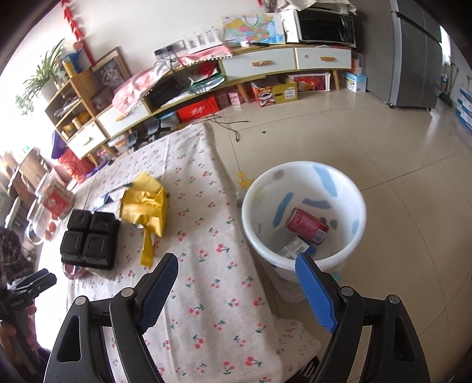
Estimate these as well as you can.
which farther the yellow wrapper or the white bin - the white bin
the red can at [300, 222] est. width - 0.050m
